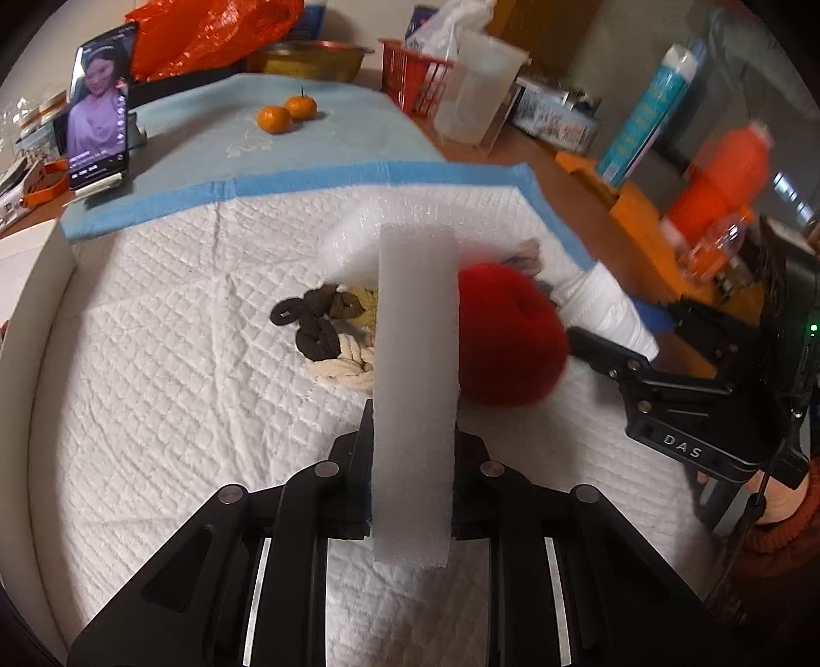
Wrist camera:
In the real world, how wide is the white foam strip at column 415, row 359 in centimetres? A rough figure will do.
~2 centimeters
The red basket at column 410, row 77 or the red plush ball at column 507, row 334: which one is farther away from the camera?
the red basket
